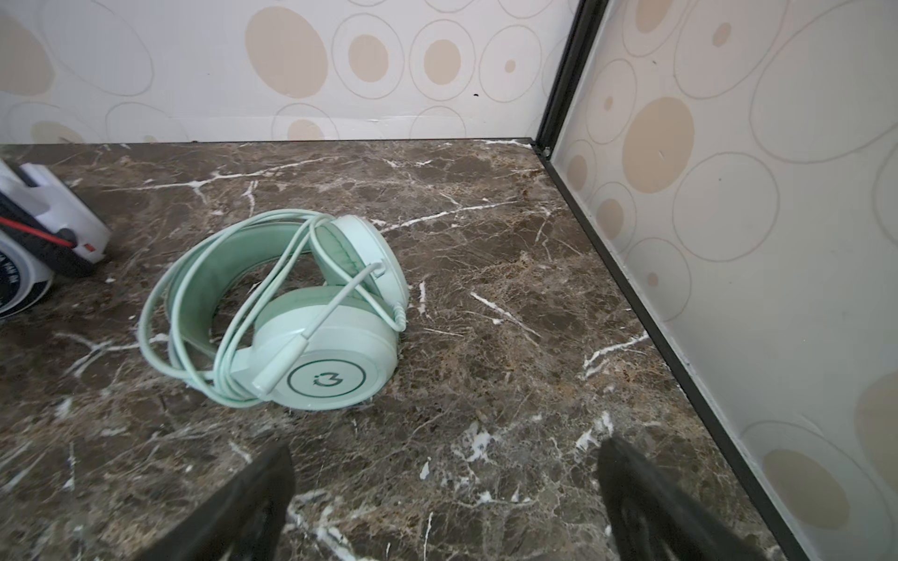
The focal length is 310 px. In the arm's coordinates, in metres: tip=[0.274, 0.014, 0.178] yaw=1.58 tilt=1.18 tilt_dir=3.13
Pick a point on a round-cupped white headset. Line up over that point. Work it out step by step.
Round-cupped white headset: pixel (319, 359)
Spot straight below the gripper: (428, 518)
Gap right in the image: about -0.075 m
Gap up in the image: about 0.071 m
Image right, in the arm's axes = (cos(yaw), sin(yaw)) = (cos(1.58), sin(1.58)) = (-0.009, 1.000)
Image up, in the arm's axes = (-sin(yaw), cos(yaw)) = (-1.000, -0.009)
Move = gap right * image right + gap up * image up = -0.075 * (-0.009, 1.000) + 0.071 * (-1.000, -0.009) = (-0.070, -0.076) m
Target = tip + move = (0.274, 0.014) + (-0.070, -0.076) = (0.204, -0.062) m
Distance to move = sqrt((-0.070)^2 + (-0.076)^2) = 0.103 m
Already lined up (within 0.02 m)? 0.103 >= 0.02, so no
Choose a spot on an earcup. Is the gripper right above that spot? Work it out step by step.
Earcup: pixel (76, 263)
Spot straight below the gripper: (428, 518)
Gap right in the image: about -0.325 m
Gap up in the image: about 0.171 m
Image right, in the arm's axes = (cos(yaw), sin(yaw)) = (cos(1.58), sin(1.58)) = (-0.009, 1.000)
Image up, in the arm's axes = (-sin(yaw), cos(yaw)) = (-1.000, -0.009)
Move = gap right * image right + gap up * image up = -0.325 * (-0.009, 1.000) + 0.171 * (-1.000, -0.009) = (-0.168, -0.327) m
Target = tip + move = (0.274, 0.014) + (-0.168, -0.327) = (0.106, -0.313) m
Distance to move = sqrt((-0.168)^2 + (-0.327)^2) = 0.368 m
Lined up (within 0.02 m)? 0.368 >= 0.02, so no
